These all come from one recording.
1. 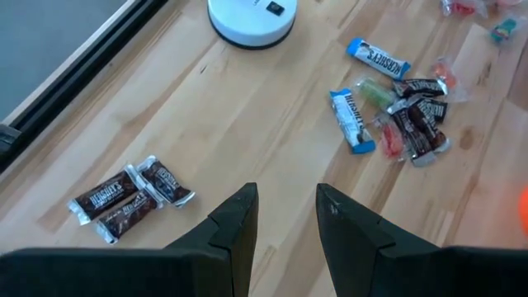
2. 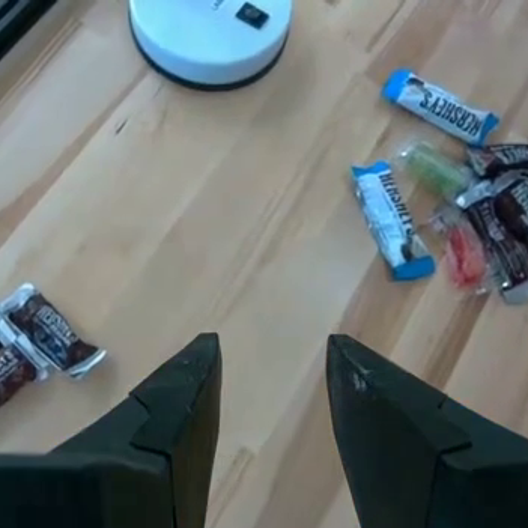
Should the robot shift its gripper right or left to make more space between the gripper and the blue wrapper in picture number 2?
left
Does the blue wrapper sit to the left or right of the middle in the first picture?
right
